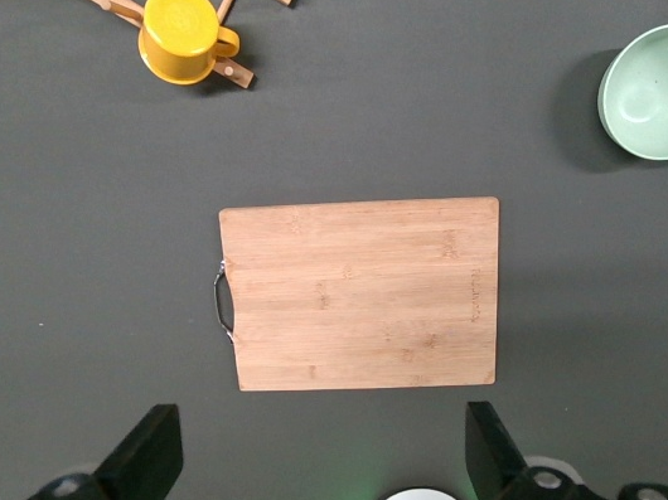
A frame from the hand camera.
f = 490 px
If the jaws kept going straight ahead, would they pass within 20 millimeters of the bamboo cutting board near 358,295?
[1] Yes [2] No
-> [2] No
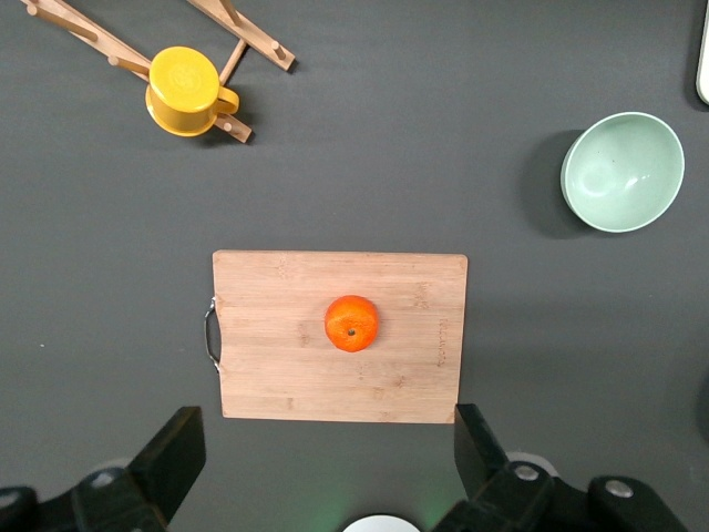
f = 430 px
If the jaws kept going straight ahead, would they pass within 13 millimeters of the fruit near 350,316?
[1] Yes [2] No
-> [2] No
